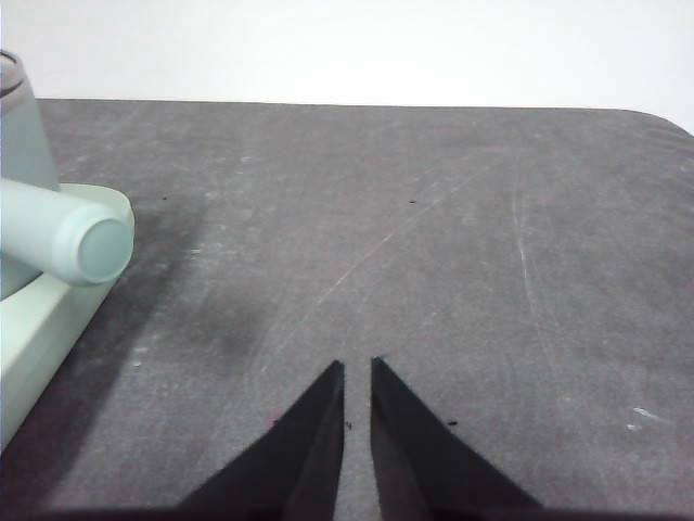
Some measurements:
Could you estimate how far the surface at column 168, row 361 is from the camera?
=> roughly 27.9 cm
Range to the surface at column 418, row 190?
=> roughly 47.2 cm
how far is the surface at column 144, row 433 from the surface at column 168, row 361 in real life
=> roughly 4.7 cm
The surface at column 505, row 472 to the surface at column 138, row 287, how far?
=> roughly 25.5 cm
